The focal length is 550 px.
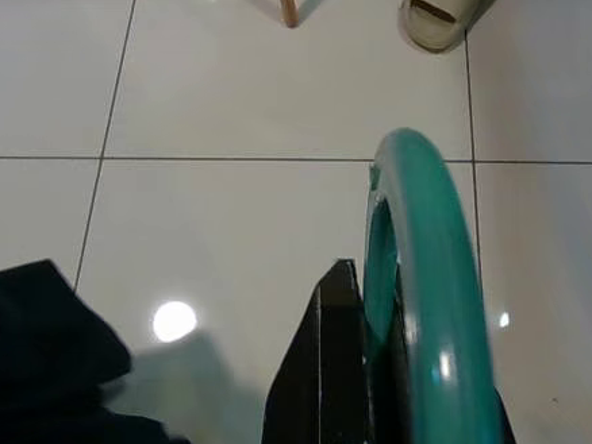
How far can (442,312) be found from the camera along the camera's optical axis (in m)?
0.065

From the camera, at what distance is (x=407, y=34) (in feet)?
2.975

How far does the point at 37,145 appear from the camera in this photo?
3.009 ft

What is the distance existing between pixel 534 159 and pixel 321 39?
0.398m

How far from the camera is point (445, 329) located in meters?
0.064

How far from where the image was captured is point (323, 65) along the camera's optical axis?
2.964 feet

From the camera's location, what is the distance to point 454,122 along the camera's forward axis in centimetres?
84.6

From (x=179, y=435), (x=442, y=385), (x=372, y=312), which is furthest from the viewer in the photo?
(x=179, y=435)

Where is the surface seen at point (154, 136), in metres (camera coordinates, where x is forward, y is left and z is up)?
(0.896, 0.226, 0.138)

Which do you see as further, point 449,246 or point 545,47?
point 545,47

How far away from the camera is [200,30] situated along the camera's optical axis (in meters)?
0.953

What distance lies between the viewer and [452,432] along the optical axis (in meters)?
0.061

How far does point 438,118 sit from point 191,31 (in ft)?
1.479

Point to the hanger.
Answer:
(427, 336)

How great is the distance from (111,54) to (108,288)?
16.15 inches

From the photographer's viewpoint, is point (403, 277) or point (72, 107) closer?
point (403, 277)

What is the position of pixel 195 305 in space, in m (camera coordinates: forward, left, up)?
(0.798, 0.142, -0.119)

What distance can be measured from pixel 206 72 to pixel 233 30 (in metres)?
0.092
